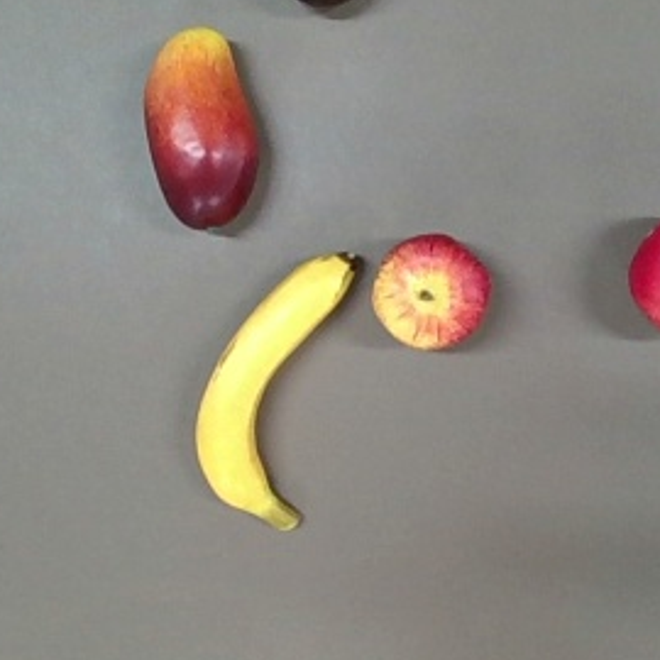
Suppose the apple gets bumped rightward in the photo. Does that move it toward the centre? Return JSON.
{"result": "no"}
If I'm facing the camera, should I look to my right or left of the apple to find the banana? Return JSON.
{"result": "right"}
